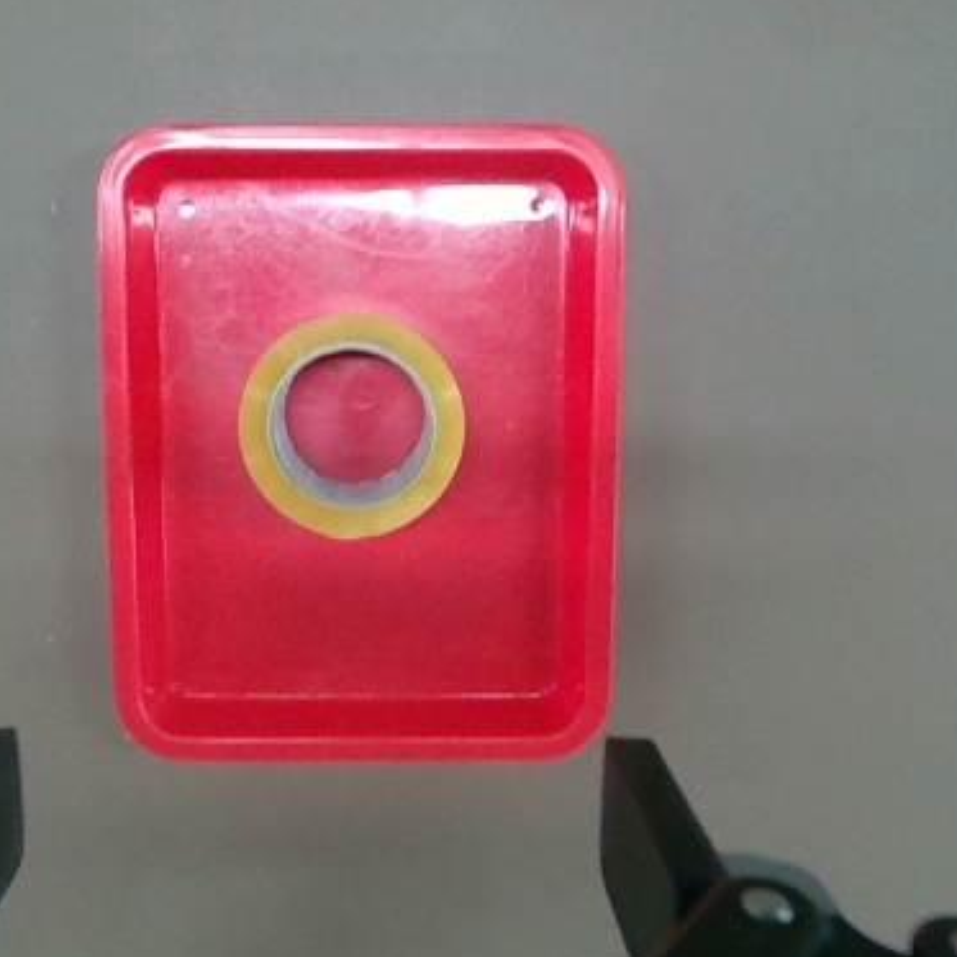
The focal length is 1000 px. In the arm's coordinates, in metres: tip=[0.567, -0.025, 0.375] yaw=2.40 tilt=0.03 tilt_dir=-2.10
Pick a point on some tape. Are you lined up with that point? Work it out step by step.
Tape: at (337, 509)
Spot straight below the gripper: (364, 449)
Gap right in the image ≈ -0.013 m
Gap up in the image ≈ -0.023 m
Image right, in the arm's axes = (cos(yaw), sin(yaw)) = (cos(2.40), sin(2.40)) = (-0.737, 0.675)
Image up, in the arm's axes = (-sin(yaw), cos(yaw)) = (-0.675, -0.737)
Move = gap right * image right + gap up * image up = -0.013 * (-0.737, 0.675) + (-0.023) * (-0.675, -0.737) = (0.025, 0.008) m
Target = tip + move = (0.567, -0.025) + (0.025, 0.008) = (0.592, -0.017) m
Distance to move = sqrt(0.025^2 + 0.008^2) = 0.026 m
Lined up (within 0.02 m)? 0.026 >= 0.02, so no
